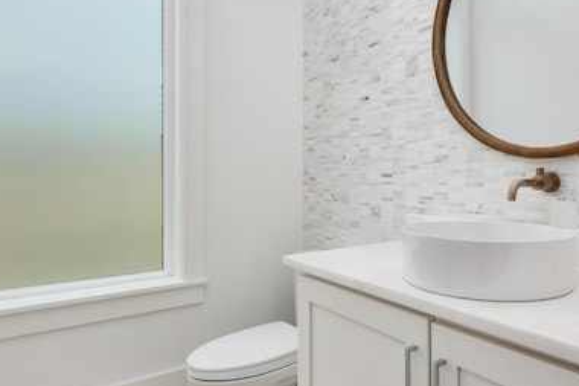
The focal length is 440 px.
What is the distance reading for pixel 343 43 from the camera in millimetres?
1915

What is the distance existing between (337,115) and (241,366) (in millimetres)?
1087

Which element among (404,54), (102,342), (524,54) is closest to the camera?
(524,54)

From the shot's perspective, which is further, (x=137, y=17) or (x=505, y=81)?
(x=137, y=17)

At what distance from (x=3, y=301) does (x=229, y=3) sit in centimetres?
147

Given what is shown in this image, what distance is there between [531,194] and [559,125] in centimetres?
20

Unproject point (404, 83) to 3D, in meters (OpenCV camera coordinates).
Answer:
(0.43, -0.40, 1.57)

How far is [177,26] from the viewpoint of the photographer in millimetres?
1998

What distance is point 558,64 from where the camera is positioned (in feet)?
3.52

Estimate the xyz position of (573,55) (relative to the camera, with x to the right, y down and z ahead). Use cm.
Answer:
(74, -36, 104)

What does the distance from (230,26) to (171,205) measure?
0.85 m

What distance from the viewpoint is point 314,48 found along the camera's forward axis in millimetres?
2143

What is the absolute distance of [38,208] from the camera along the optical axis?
1.87m

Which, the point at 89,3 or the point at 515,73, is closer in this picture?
the point at 515,73

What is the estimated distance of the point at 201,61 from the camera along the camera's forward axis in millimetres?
2000

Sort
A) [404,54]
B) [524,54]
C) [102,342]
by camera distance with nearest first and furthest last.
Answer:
1. [524,54]
2. [404,54]
3. [102,342]

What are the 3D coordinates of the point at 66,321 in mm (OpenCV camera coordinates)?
(-793, 466, 1798)

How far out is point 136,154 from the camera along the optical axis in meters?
2.04

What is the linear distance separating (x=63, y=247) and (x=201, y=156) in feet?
2.05

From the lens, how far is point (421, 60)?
4.92 feet

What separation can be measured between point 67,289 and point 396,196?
4.32ft

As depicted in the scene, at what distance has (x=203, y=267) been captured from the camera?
2.02 meters

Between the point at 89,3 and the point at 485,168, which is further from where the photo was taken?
the point at 89,3
